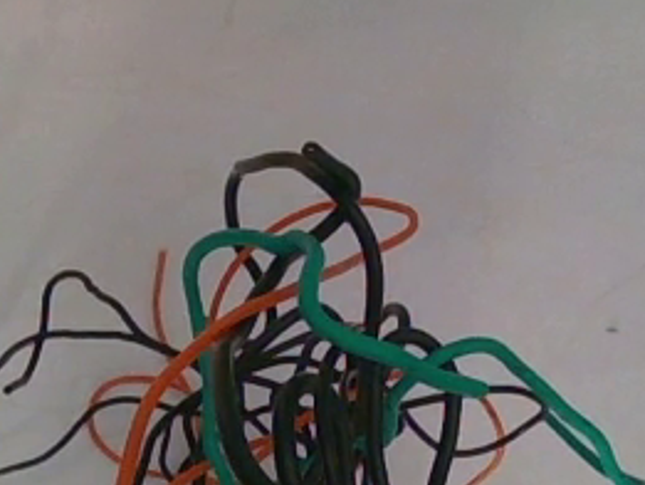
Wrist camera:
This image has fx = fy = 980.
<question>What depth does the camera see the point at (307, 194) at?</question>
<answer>about 30.7 cm</answer>
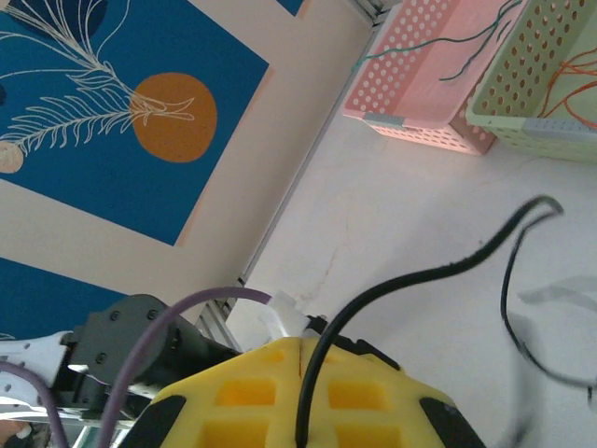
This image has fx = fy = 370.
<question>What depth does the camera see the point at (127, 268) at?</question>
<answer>about 70.1 cm</answer>
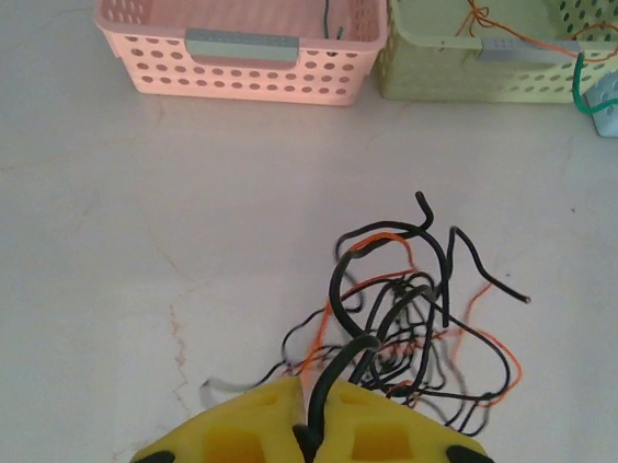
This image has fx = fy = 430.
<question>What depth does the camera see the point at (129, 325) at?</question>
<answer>about 30.3 cm</answer>
